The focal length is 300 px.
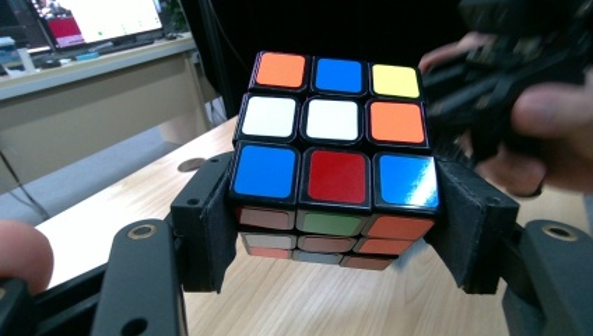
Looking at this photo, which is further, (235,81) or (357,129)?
(235,81)

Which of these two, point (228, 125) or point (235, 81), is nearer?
point (228, 125)

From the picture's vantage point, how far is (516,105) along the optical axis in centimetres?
15.9

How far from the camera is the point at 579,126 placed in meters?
0.153

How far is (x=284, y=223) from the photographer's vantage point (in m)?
0.091

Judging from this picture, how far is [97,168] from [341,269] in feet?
7.205

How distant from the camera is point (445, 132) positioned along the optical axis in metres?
0.169

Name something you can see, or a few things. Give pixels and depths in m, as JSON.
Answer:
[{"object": "multicoloured plastic puzzle cube", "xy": [334, 150], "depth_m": 0.090}]

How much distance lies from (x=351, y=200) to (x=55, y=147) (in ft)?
5.342

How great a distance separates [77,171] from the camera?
200.2 cm

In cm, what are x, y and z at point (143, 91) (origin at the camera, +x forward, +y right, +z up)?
(159.0, -79.9, 39.8)

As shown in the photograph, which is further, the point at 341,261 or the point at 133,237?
the point at 341,261

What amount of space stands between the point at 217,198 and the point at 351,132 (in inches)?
1.74

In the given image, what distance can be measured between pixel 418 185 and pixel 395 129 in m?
0.019

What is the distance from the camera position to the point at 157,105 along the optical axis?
166.7 centimetres

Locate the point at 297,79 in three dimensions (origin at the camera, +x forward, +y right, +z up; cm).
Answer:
(10.7, 0.1, 3.1)

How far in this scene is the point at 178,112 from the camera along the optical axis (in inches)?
70.23

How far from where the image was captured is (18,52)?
122.3 centimetres
